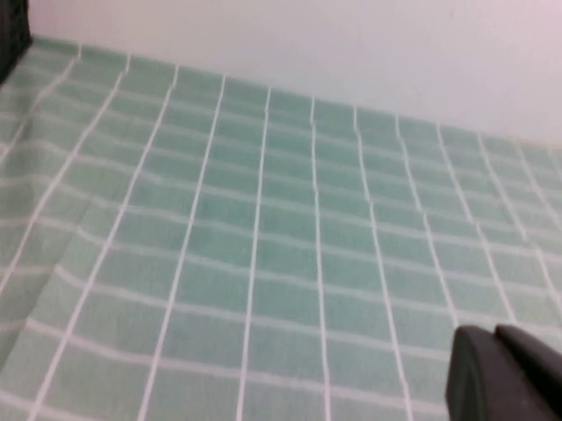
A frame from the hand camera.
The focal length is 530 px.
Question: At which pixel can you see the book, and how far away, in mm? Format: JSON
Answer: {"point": null, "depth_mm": null}

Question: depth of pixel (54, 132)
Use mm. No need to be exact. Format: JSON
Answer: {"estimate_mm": 421}

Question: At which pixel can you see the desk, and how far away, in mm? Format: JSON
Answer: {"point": [264, 220], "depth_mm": 406}

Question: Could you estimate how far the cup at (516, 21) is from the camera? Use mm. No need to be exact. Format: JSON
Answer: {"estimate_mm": null}

